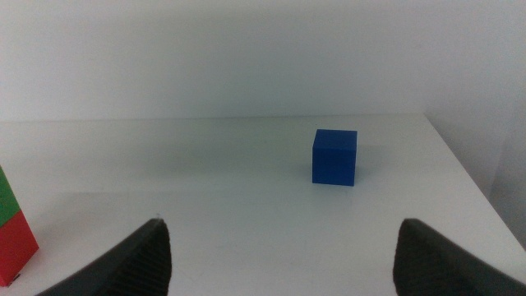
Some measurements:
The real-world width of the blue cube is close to five centimetres.
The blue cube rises five centimetres from the tabletop.
